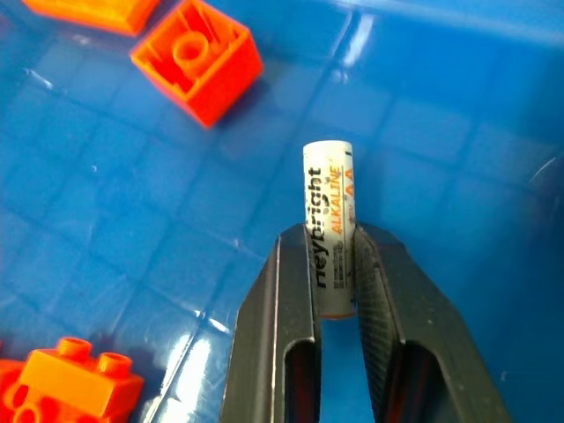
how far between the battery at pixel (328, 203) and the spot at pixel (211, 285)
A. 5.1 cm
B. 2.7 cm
A
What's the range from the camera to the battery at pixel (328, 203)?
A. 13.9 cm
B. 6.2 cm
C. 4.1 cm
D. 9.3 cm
D
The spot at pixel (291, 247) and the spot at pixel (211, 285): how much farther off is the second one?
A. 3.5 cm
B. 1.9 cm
A
